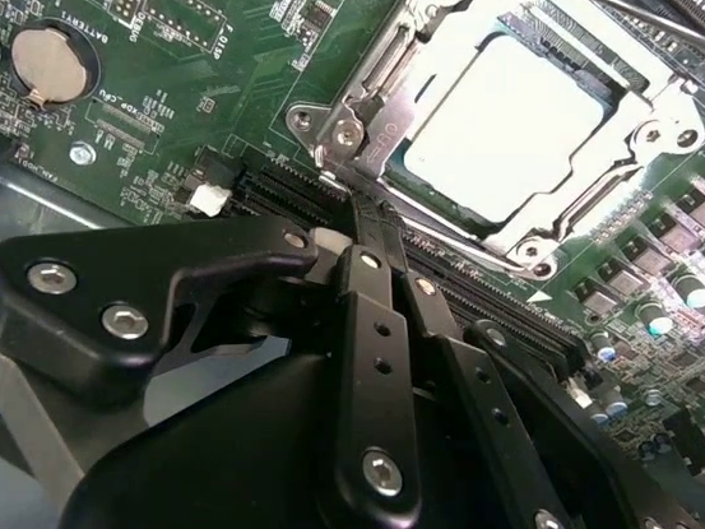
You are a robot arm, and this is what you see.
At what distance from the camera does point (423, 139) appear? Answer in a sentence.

In this image, the depth of point (423, 139) is roughly 13.9 centimeters.

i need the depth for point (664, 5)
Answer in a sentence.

The scene depth at point (664, 5) is 12.5 centimeters.

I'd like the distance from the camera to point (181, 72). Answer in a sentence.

From the lens, point (181, 72) is about 13.7 centimeters away.

